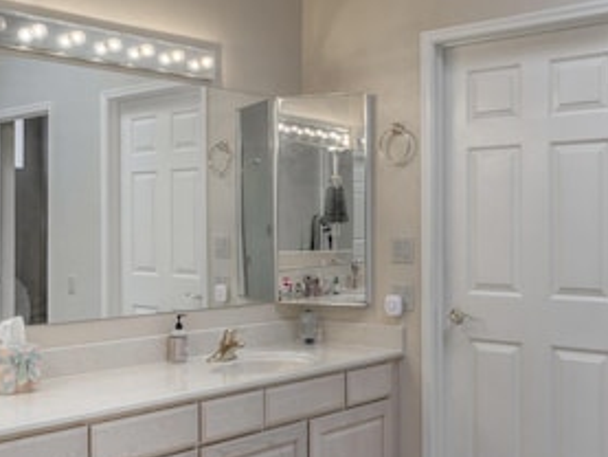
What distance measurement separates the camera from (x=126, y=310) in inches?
124

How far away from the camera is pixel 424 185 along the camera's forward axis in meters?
3.53

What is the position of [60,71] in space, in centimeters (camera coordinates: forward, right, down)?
(294, -88, -57)

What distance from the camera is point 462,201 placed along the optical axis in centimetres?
352

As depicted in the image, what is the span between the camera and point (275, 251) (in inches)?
148

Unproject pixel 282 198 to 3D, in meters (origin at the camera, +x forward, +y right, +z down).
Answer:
(3.76, -0.10, -0.14)

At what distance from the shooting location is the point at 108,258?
3075mm

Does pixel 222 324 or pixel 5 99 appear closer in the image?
pixel 5 99

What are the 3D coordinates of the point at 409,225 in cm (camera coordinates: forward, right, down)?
(360, 47, -1)

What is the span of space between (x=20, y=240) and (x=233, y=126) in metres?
1.17

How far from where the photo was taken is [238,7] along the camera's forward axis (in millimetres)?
3671

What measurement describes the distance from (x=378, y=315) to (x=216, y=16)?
4.96 feet

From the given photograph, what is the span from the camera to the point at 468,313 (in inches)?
138

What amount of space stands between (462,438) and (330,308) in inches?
33.3

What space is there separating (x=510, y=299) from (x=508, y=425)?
0.53m

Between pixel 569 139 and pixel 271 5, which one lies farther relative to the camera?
pixel 271 5

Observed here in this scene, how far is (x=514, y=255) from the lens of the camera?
3372mm

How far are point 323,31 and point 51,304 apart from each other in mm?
1883

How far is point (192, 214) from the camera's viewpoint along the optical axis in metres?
3.41

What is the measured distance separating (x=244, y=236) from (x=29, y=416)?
4.98 feet

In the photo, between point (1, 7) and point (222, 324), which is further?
point (222, 324)
